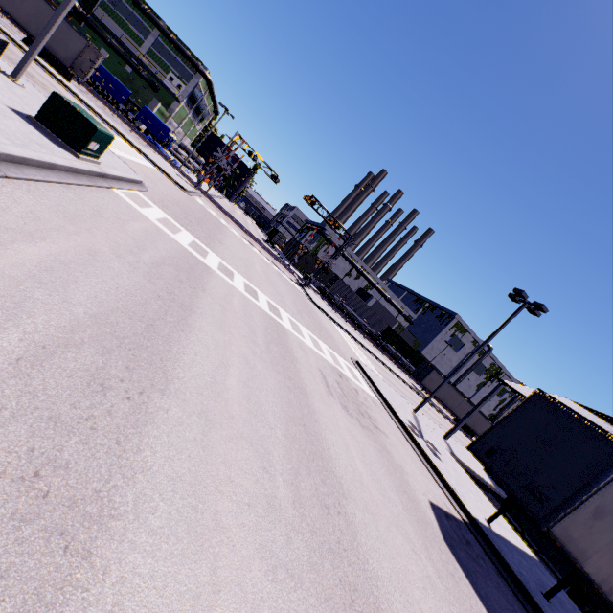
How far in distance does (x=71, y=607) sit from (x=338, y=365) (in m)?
13.6

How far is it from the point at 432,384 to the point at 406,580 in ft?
135

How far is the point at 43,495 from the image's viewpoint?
2.31 m

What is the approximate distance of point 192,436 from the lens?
12.9 ft

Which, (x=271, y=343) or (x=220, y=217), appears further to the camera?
(x=220, y=217)

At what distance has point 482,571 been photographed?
761cm

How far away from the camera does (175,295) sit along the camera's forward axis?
282 inches

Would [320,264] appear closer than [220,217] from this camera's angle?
No

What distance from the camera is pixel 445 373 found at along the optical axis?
68.0m

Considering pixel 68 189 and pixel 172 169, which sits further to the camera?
pixel 172 169

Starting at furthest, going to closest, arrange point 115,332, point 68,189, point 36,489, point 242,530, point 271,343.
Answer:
1. point 271,343
2. point 68,189
3. point 115,332
4. point 242,530
5. point 36,489

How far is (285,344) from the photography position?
11.0 m

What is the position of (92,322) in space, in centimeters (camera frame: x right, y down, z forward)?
(-298, 22, 427)

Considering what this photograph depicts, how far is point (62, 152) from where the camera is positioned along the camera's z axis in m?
8.49

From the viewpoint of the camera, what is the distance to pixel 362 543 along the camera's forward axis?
482cm

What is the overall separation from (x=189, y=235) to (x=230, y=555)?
12.7 meters

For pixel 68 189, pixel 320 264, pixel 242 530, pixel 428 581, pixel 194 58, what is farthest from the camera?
pixel 194 58

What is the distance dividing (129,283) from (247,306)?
5452 mm

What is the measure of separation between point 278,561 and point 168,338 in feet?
12.1

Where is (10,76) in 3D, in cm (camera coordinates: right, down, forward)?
(-1044, -811, 1080)

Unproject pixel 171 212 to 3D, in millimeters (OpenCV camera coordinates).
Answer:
(-6504, -4559, 14812)

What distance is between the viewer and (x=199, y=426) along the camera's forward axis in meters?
4.19

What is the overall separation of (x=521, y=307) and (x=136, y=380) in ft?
70.0
